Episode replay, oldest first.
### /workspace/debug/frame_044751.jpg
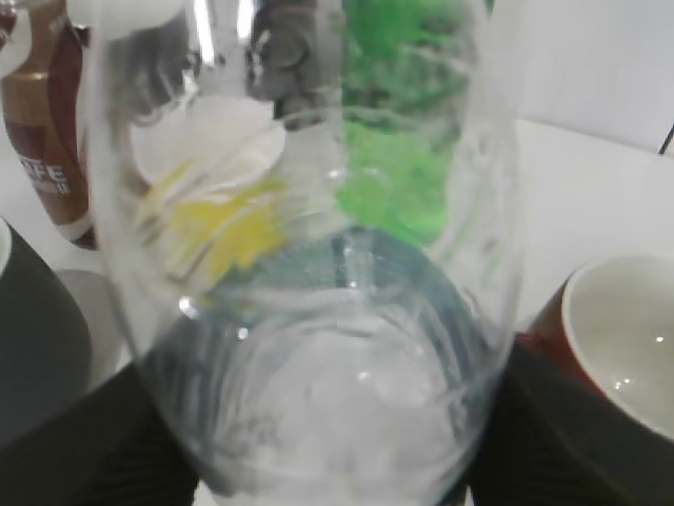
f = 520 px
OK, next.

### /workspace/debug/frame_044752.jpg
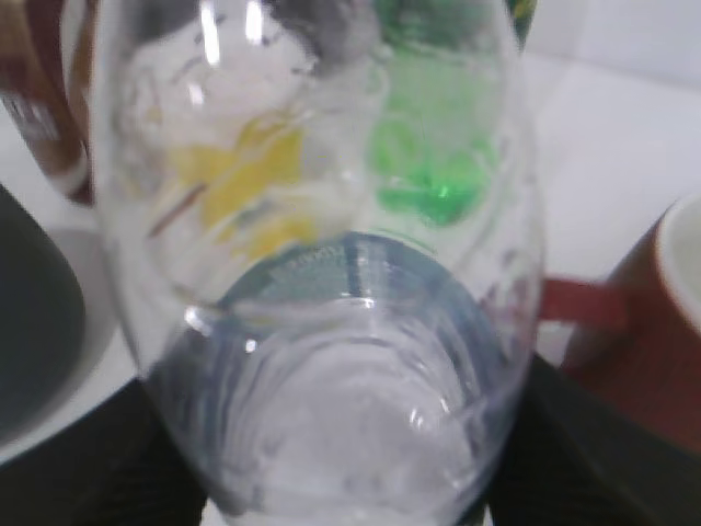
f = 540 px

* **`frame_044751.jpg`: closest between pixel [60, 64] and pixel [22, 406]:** pixel [22, 406]
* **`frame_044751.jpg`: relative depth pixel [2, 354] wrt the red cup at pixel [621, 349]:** -38 mm
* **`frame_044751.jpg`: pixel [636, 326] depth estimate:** 210 mm
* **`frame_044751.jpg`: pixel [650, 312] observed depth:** 204 mm
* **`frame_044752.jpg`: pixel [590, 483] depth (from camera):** 66 mm
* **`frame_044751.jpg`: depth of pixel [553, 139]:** 399 mm
